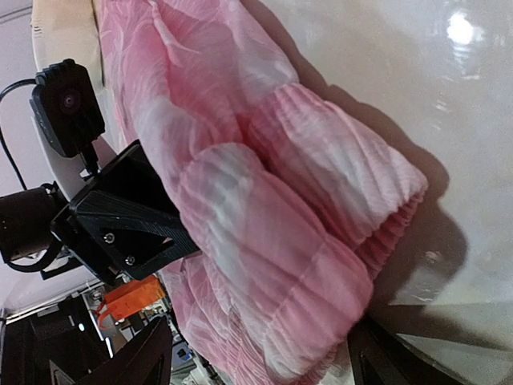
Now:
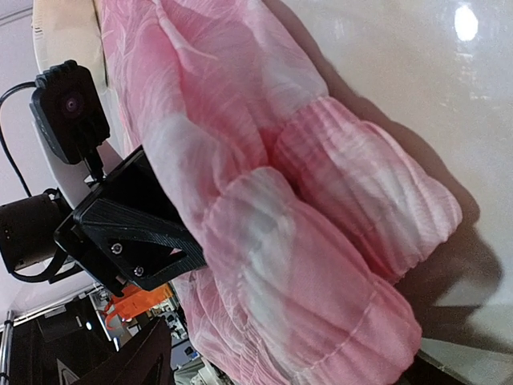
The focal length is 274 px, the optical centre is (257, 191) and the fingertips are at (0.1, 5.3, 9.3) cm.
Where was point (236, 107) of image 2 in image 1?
[214, 93]
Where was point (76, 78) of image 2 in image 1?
[74, 76]
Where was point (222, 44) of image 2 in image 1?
[206, 42]
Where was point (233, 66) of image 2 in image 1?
[215, 61]
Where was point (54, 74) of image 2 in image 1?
[54, 72]
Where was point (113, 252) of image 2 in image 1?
[106, 241]
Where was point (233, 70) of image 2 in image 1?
[215, 64]
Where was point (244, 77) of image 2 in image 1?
[224, 71]
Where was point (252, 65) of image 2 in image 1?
[232, 60]
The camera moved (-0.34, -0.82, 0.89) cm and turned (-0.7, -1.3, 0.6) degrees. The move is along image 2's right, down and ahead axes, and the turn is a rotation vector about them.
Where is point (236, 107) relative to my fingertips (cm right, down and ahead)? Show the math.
Match in image 1: (214, 93)
Lens distortion: too large to triangulate
Depth ≈ 7.3 cm
Right of the camera = (x - centre x) * depth / focal length = (236 - 257) * 7.3 / 274 = -0.6 cm
Down from the camera = (y - centre y) * depth / focal length = (107 - 191) * 7.3 / 274 = -2.2 cm
From the fingertips = (right, down, depth) - fingertips = (-0.6, -2.2, 7.3) - (0.1, 5.3, 9.3) = (-0.7, -7.5, -2.0) cm
If I closed now, would that point be between the fingertips? no
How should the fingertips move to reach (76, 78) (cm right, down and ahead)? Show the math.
Match in image 1: (74, 76)
Lens distortion: too large to triangulate
Depth ≈ 11.7 cm
Right of the camera ≈ -9.8 cm
Down from the camera ≈ -6.1 cm
From the fingertips = (right, down, depth) - fingertips = (-9.8, -6.1, 11.7) - (0.1, 5.3, 9.3) = (-9.9, -11.4, 2.4) cm
If I closed now, would that point be between the fingertips? no
